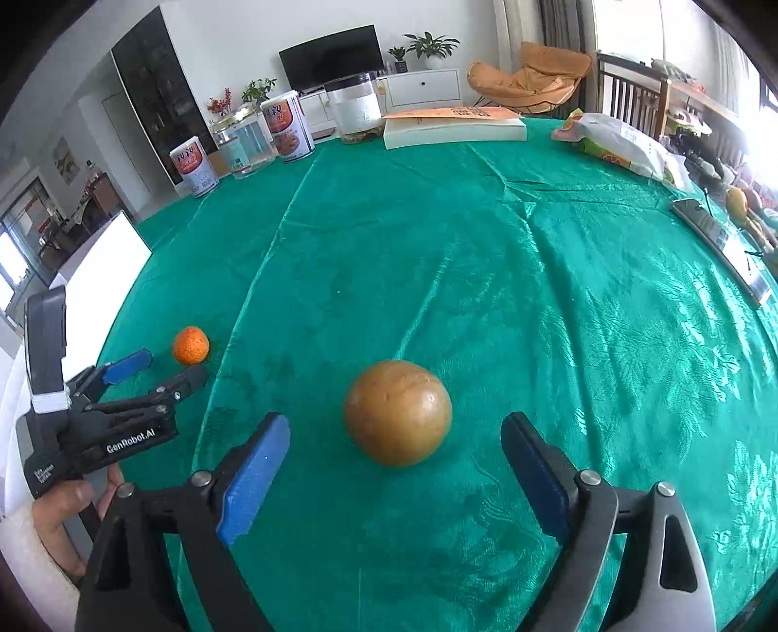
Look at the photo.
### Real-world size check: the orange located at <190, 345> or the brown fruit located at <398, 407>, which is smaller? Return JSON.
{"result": "orange"}

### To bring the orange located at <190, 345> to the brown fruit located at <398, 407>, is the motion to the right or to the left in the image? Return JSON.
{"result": "right"}

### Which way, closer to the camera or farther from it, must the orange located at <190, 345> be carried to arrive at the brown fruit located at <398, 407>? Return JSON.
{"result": "closer"}

